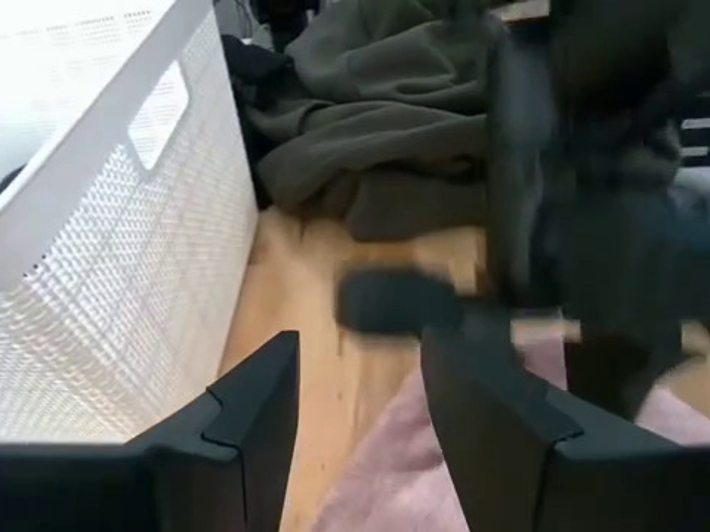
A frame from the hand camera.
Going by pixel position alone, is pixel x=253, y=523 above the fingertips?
nope
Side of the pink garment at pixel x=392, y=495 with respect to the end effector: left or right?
right
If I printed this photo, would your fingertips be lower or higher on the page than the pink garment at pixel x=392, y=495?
higher
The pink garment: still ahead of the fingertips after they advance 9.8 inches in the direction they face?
nope
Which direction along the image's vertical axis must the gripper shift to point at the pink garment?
down
